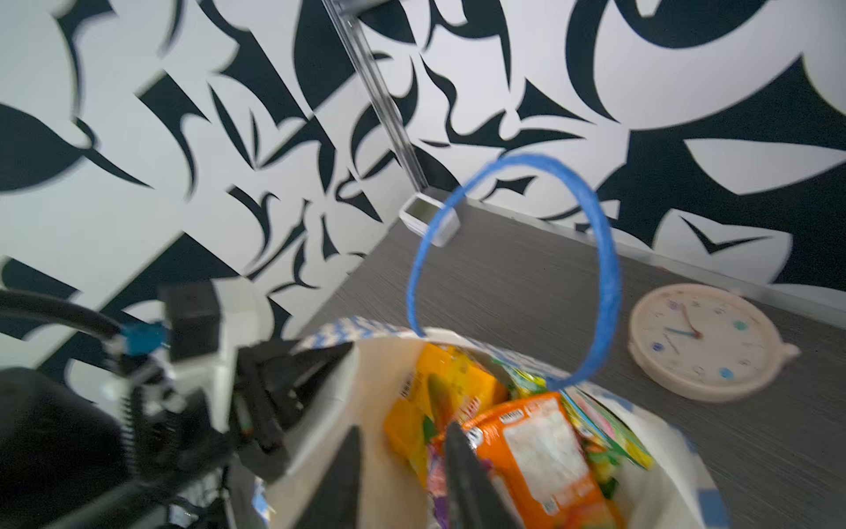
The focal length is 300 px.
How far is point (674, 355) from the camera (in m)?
0.34
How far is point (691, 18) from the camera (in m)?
0.27
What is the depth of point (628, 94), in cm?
34.9
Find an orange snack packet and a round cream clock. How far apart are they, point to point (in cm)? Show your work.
Orange snack packet: pixel (521, 436), depth ~ 28.3 cm
Round cream clock: pixel (706, 344), depth ~ 33.7 cm
Offset in the image plane ~ 24.3 cm
Depth offset = 33.7 - 28.3 = 5.4 cm
Straight-line distance = sqrt(offset in the image plane**2 + depth offset**2) = sqrt(24.3**2 + 5.4**2) = 24.9 cm
